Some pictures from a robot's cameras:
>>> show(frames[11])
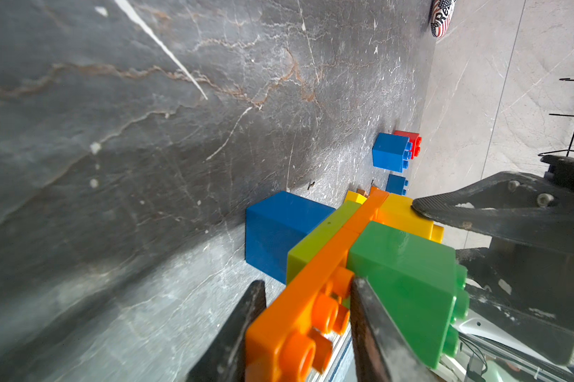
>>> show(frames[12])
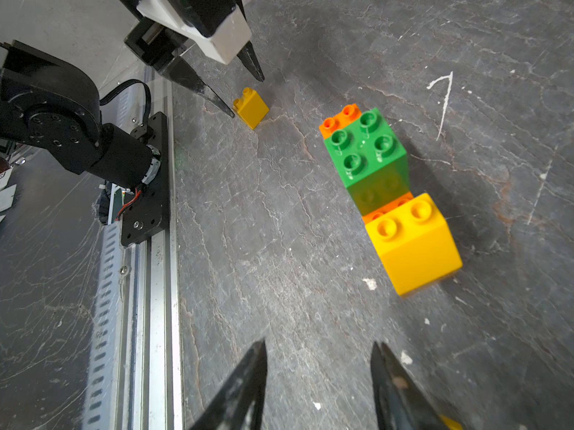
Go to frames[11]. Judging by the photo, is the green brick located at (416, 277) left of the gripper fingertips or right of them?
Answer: right
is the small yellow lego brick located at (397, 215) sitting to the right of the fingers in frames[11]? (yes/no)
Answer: yes
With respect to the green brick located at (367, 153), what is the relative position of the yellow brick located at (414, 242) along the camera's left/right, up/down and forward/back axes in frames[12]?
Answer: 2 cm right / 4 cm down / 1 cm back
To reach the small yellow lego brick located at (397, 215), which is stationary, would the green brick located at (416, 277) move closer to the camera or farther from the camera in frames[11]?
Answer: farther
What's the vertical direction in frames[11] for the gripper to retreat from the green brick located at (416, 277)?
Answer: down
